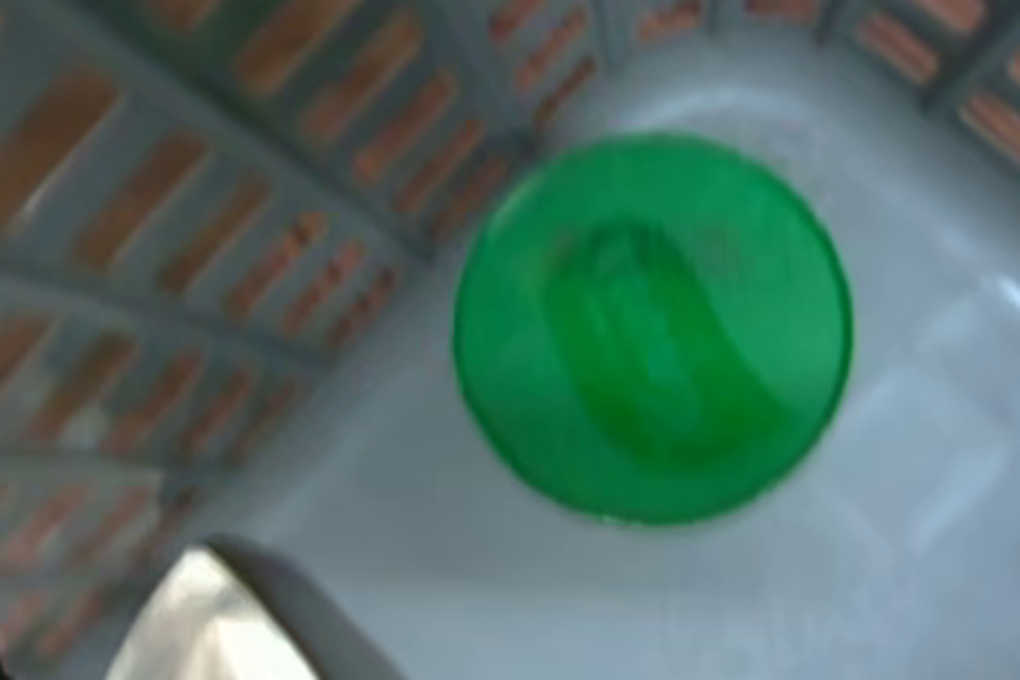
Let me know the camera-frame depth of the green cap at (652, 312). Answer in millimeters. 152 millimeters.
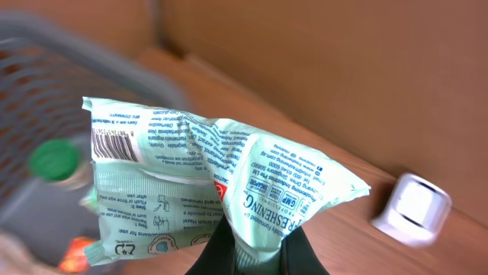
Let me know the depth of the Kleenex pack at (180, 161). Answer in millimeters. 100 millimeters.
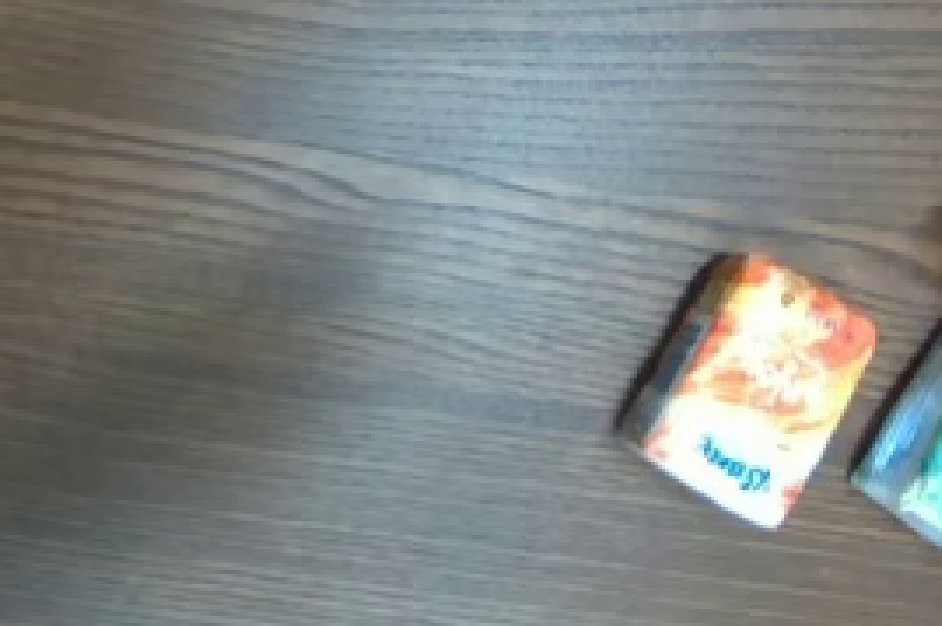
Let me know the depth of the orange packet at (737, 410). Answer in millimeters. 354 millimeters.
